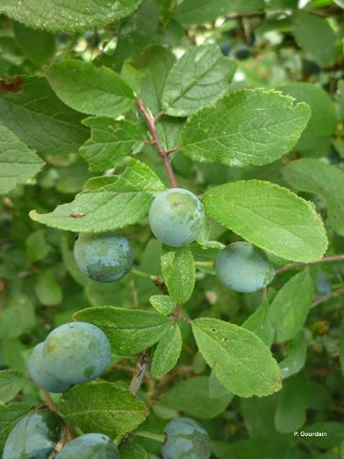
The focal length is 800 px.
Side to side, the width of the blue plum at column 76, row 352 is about 1.6 cm.
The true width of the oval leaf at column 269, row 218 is 1.4 cm.
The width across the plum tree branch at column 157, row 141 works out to 0.2 cm.
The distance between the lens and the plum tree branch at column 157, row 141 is 21.5 cm.
